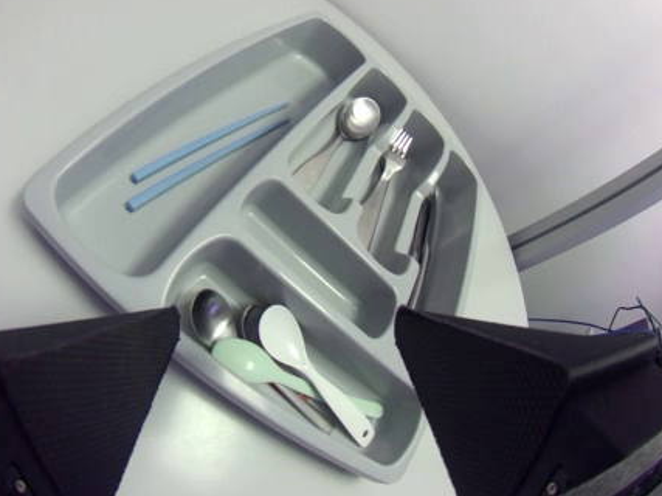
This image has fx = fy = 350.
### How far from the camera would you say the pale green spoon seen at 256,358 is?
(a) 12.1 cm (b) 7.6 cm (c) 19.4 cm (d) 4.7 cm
c

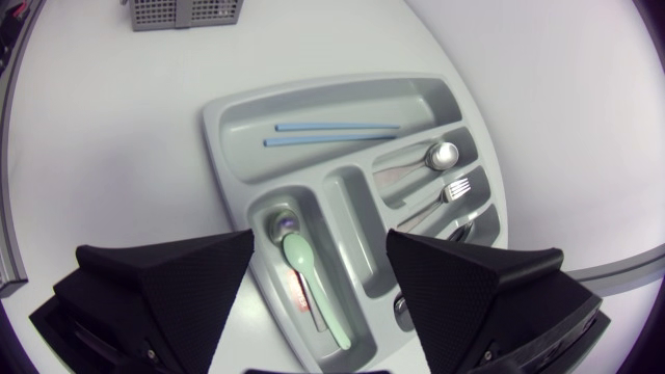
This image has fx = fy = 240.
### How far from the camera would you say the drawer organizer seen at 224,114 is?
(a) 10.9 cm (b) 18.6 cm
b

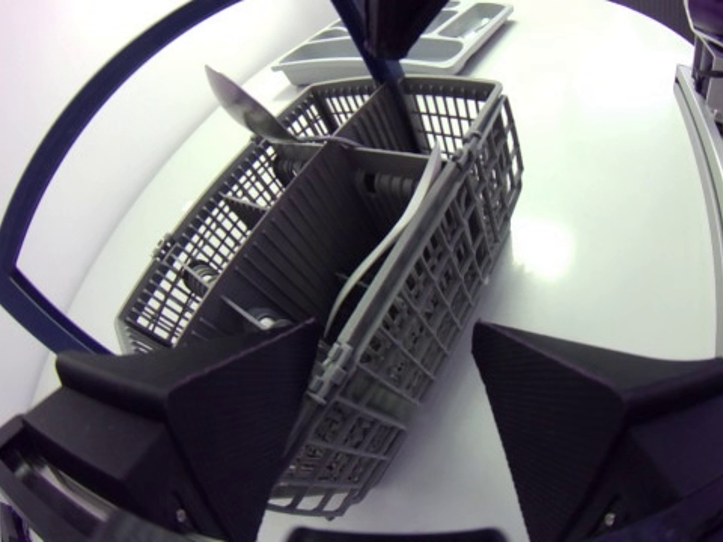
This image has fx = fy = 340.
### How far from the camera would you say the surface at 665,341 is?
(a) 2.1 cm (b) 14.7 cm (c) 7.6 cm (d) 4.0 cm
b

